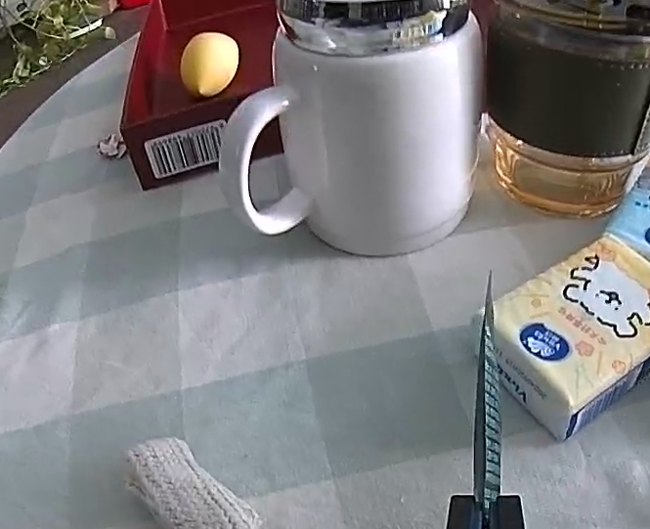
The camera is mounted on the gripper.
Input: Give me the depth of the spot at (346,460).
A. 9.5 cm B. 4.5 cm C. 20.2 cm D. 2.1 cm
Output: C
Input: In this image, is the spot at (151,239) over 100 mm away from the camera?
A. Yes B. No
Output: A
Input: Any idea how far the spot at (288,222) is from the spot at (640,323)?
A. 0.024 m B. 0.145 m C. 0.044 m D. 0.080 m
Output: B
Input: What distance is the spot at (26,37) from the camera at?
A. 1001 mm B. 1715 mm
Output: B
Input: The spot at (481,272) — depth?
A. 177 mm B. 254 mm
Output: B
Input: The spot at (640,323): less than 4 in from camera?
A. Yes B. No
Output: B
